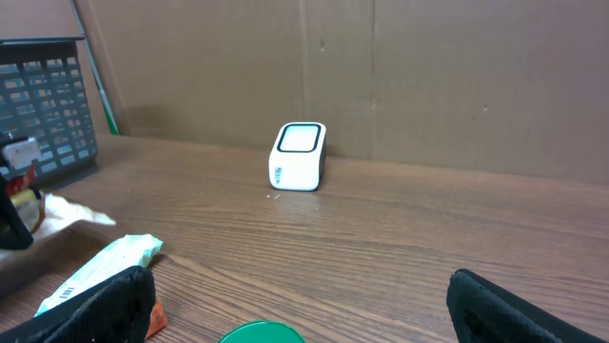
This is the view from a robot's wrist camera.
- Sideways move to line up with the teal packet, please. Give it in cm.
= left: 21.0
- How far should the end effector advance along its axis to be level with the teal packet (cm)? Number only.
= 22.4
